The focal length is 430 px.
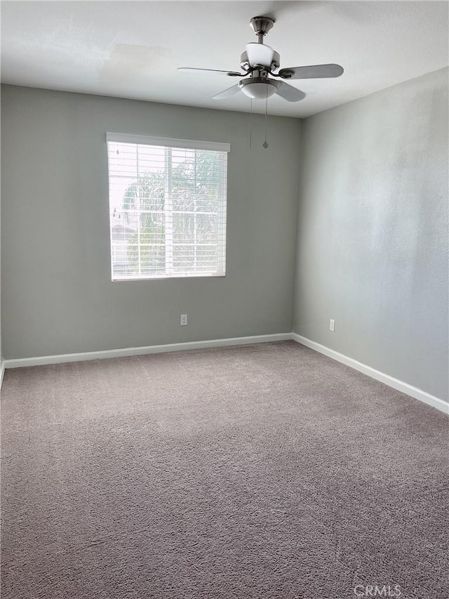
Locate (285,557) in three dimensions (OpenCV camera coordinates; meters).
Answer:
(0.25, 1.07, 1.76)

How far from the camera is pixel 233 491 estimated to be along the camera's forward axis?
7.18 ft

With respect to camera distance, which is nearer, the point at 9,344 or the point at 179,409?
the point at 179,409

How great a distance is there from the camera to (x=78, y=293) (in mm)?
4047

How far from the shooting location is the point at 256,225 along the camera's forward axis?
4.68 meters

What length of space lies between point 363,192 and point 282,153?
119 cm

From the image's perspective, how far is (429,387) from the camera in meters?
3.29

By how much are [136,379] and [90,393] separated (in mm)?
438

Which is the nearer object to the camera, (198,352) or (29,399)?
(29,399)

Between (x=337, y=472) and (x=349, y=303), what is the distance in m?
2.07

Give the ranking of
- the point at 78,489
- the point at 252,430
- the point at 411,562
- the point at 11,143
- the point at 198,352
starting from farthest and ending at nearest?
the point at 198,352 > the point at 11,143 > the point at 252,430 > the point at 78,489 > the point at 411,562

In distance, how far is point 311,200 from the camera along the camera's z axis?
4.63 metres

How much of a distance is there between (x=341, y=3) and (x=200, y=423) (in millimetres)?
2569

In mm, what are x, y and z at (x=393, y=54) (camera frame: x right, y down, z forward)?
(1098, -1594, 2770)

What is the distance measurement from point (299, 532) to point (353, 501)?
0.38 m

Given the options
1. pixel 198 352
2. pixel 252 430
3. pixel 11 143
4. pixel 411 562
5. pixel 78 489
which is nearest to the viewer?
pixel 411 562

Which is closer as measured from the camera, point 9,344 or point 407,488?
point 407,488

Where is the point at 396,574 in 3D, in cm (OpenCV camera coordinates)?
(69, 110, 170)

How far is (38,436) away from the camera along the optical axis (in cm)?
271

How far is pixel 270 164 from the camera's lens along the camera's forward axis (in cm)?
464

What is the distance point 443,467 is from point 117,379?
253cm

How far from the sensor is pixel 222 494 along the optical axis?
217 centimetres

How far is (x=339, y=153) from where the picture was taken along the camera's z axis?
4172 millimetres
